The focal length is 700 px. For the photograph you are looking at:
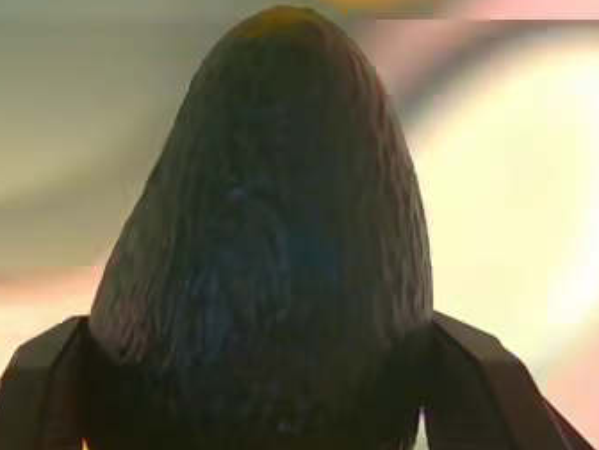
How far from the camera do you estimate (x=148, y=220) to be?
0.113 metres

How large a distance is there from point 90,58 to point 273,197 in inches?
3.82

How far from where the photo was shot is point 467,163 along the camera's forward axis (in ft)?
0.842

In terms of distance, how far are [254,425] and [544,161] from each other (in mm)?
204

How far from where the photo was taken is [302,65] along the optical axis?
114mm

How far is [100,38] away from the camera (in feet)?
0.584

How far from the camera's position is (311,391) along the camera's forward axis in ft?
0.338

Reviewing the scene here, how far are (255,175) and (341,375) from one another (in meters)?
0.032

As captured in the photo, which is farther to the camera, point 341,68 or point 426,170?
point 426,170

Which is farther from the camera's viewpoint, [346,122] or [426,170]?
[426,170]

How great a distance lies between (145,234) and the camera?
112 millimetres

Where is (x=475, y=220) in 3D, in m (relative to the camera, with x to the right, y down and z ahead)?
(0.063, -0.001, 0.270)

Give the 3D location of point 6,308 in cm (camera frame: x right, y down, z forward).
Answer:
(-8.6, 2.4, 19.5)

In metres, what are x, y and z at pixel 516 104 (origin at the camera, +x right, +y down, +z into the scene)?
(0.072, -0.040, 0.256)

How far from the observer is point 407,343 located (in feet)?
0.378

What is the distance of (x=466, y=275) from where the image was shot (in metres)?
0.281

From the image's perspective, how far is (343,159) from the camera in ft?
0.359

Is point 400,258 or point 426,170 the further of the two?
point 426,170

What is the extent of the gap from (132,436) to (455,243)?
0.606 ft

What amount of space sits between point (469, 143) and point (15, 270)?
0.156 meters

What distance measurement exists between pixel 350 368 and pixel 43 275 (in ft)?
0.402
